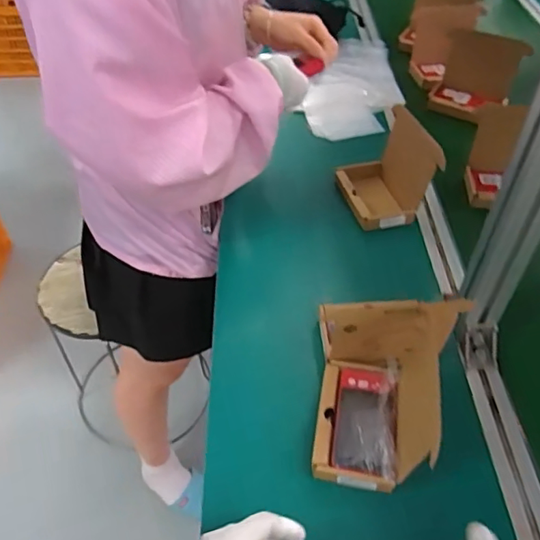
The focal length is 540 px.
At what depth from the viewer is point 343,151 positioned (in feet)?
3.304

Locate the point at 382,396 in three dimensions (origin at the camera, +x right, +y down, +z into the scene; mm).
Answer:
(125, 141, 601)

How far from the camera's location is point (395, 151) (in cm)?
88.3

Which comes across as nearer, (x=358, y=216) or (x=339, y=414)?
(x=339, y=414)

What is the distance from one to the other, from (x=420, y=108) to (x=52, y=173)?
5.389 feet

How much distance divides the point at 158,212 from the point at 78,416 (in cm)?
96.0

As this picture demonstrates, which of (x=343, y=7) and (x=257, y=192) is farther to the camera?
(x=343, y=7)

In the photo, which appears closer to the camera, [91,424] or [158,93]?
[158,93]

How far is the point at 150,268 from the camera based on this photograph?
33.15 inches

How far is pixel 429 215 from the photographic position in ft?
2.775

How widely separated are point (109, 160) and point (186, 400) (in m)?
1.007

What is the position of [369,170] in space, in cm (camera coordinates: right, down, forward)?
(16.9, -16.9, 92.2)

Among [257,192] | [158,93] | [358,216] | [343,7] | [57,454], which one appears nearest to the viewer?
[158,93]

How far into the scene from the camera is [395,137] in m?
0.887

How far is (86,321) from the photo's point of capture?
112.1cm

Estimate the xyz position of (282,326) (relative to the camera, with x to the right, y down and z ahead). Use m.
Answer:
(0.018, 0.080, 0.760)

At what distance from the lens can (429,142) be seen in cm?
83.6

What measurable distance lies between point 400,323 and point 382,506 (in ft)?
0.601

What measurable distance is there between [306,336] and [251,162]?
24.4 centimetres

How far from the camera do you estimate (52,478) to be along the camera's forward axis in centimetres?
143.7

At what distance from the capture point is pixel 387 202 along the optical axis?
866 mm

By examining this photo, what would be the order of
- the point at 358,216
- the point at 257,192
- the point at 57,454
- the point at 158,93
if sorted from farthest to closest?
the point at 57,454
the point at 257,192
the point at 358,216
the point at 158,93

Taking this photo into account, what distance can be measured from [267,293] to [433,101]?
0.583 metres
